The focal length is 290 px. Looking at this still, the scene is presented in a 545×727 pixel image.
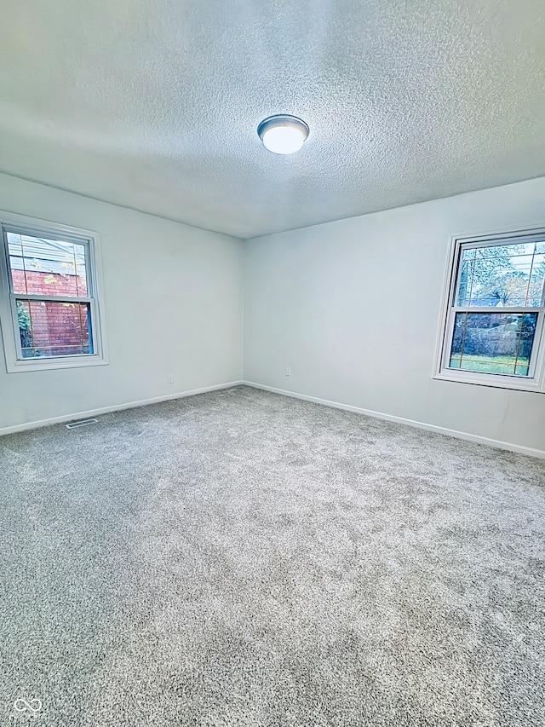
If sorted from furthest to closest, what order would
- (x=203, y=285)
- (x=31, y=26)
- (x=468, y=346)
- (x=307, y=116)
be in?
1. (x=203, y=285)
2. (x=468, y=346)
3. (x=307, y=116)
4. (x=31, y=26)

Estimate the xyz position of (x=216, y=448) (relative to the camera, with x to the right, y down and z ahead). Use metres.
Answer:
(-0.52, 0.79, 2.68)

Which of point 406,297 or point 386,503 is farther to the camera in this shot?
point 406,297

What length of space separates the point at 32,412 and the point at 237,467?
7.56 feet

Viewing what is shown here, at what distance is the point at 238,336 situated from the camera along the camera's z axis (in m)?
4.93

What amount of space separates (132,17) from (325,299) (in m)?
3.03

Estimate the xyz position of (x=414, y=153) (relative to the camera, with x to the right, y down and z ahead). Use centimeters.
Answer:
(105, -156, 215)

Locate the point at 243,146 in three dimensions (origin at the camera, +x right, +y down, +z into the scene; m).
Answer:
(-0.21, -1.57, 2.09)

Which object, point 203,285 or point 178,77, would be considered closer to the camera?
point 178,77

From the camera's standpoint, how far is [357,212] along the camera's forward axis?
3377 mm

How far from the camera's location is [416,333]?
126 inches

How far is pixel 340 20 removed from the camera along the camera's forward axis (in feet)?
3.97

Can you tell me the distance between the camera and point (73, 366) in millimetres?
3211

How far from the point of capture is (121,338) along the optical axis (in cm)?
355

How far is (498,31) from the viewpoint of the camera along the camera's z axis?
1.24 m

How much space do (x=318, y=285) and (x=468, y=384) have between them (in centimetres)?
211

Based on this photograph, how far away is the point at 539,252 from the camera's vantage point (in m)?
2.57

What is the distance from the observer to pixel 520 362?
2.74 metres

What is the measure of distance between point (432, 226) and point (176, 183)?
2582 millimetres

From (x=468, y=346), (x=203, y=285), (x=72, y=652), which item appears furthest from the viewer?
(x=203, y=285)

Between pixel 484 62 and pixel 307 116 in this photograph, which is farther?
pixel 307 116

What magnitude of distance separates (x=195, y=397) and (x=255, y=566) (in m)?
3.03

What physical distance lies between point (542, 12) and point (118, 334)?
3.92 metres
